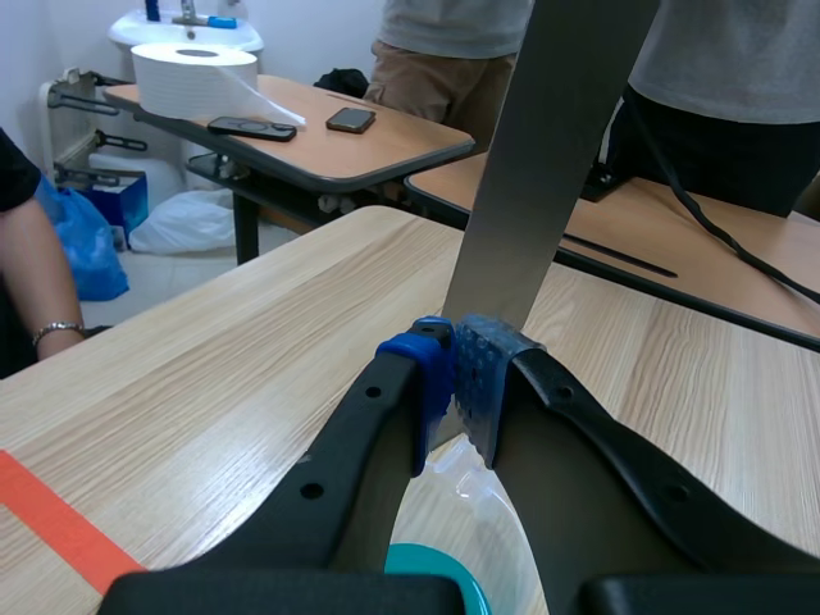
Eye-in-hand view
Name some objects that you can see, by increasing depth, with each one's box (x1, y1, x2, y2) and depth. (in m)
- teal round lid: [384, 543, 492, 615]; 0.254 m
- orange tape strip: [0, 451, 145, 594]; 0.271 m
- white plastic bag: [391, 436, 546, 615]; 0.322 m
- white paper roll: [132, 44, 258, 120]; 0.921 m
- black smartphone: [208, 117, 297, 142]; 0.932 m
- black smartphone: [325, 108, 375, 135]; 1.051 m
- blue plastic bag: [36, 177, 129, 301]; 1.618 m
- white sink: [109, 10, 264, 53]; 1.907 m
- blue box: [79, 169, 149, 246]; 1.946 m
- white plastic bag: [129, 190, 234, 255]; 1.976 m

